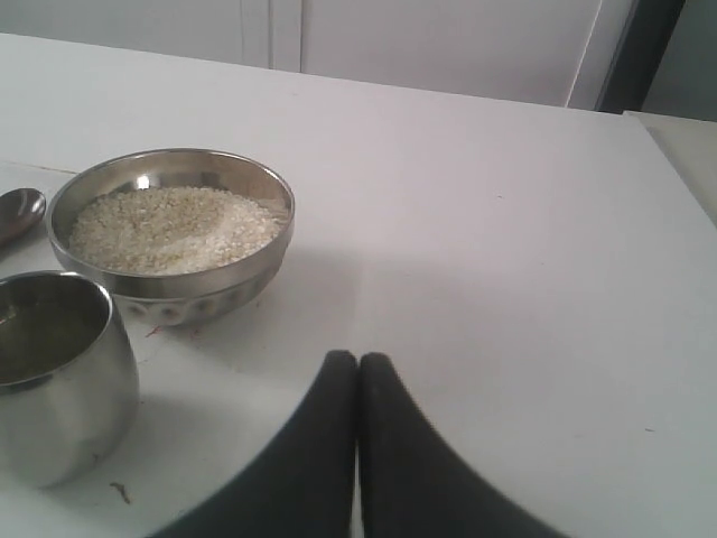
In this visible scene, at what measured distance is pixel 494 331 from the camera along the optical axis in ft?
1.19

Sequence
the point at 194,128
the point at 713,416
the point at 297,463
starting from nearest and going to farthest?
the point at 297,463 → the point at 713,416 → the point at 194,128

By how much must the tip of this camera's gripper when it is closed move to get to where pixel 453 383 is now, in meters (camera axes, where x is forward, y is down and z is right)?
(0.204, 0.049, 0.057)

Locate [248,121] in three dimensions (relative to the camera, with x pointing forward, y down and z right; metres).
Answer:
(0.588, -0.132, -0.116)

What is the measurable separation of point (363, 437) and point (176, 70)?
677 mm

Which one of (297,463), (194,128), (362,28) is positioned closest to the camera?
(297,463)

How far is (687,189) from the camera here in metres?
0.56

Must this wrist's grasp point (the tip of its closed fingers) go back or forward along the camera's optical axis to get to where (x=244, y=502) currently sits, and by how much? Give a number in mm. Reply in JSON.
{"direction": "back", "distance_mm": 58}

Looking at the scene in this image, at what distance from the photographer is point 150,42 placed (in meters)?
1.09

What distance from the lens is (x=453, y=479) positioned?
0.224ft

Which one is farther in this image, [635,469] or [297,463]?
[635,469]

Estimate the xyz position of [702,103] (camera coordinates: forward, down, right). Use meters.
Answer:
(1.040, -0.265, 0.645)

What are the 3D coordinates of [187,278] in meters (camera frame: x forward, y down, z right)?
(0.282, 0.017, -0.086)

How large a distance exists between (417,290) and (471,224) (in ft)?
0.35

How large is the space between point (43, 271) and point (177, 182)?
0.440 ft

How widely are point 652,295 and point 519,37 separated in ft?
2.67

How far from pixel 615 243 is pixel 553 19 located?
0.76m

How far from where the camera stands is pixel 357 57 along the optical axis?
3.624 feet

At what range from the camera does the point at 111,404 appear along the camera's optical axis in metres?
0.25

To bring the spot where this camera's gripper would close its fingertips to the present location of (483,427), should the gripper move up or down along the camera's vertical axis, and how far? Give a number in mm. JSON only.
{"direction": "down", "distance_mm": 67}

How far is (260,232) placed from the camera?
344 mm

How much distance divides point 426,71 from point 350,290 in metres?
0.85

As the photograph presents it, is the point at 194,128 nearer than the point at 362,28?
Yes

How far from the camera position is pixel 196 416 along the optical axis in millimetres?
290

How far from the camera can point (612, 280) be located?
42.2 cm

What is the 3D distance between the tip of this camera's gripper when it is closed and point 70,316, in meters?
0.20

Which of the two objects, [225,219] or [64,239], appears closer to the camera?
[64,239]
